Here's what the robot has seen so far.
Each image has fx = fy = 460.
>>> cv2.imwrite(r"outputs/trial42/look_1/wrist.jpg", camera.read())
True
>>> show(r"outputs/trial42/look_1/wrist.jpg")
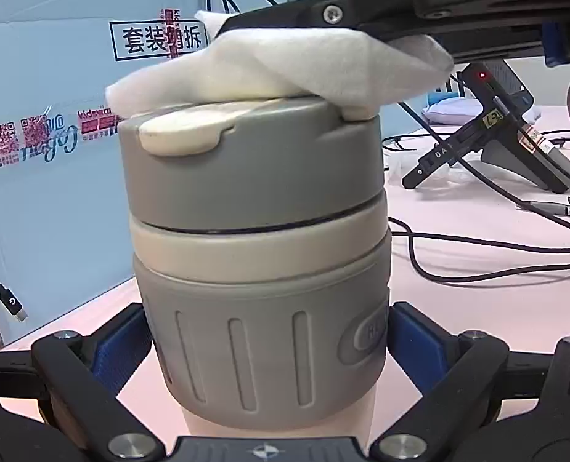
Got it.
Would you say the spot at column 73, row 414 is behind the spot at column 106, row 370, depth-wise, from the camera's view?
No
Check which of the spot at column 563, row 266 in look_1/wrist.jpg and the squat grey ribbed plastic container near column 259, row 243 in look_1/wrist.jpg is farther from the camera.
spot at column 563, row 266 in look_1/wrist.jpg
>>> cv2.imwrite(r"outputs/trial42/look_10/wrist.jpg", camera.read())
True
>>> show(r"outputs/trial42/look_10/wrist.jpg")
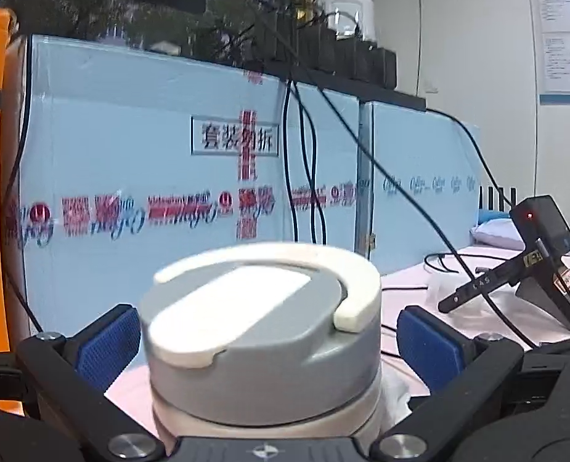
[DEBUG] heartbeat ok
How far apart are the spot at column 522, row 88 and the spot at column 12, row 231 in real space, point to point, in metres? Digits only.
2.52
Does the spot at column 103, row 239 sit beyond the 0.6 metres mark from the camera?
No
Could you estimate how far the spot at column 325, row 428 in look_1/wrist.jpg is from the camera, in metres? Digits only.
0.11
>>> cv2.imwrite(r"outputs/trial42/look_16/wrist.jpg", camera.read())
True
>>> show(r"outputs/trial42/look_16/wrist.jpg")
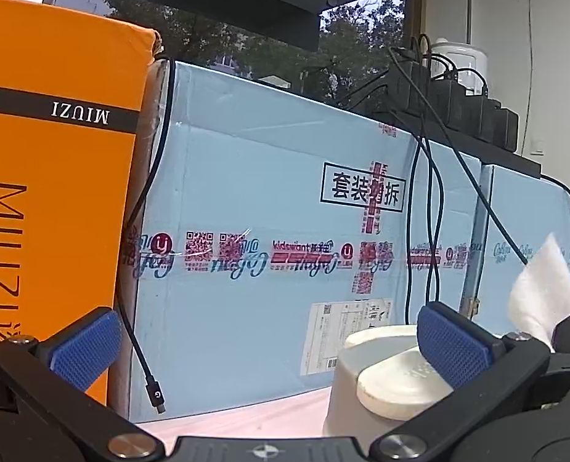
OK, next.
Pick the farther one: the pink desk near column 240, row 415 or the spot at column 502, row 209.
spot at column 502, row 209
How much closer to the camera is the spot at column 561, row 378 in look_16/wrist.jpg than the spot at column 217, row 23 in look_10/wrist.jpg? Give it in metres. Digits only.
3.49
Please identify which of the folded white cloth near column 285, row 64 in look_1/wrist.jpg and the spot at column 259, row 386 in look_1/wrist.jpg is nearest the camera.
folded white cloth near column 285, row 64 in look_1/wrist.jpg
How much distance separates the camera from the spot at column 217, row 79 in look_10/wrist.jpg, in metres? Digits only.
0.45
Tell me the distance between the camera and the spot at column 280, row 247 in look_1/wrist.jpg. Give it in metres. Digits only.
0.10
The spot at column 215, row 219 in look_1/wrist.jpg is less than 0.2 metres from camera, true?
Yes
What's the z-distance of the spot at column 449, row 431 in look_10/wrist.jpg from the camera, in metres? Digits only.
0.06
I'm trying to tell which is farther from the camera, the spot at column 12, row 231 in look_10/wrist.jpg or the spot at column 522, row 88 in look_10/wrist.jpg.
spot at column 522, row 88 in look_10/wrist.jpg
